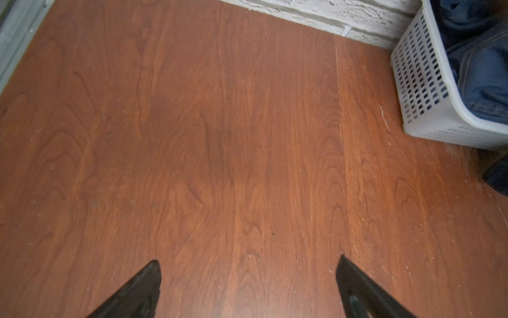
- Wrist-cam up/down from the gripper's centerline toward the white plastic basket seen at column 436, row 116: Up.
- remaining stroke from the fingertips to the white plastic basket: 226 mm.
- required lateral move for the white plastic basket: Right.
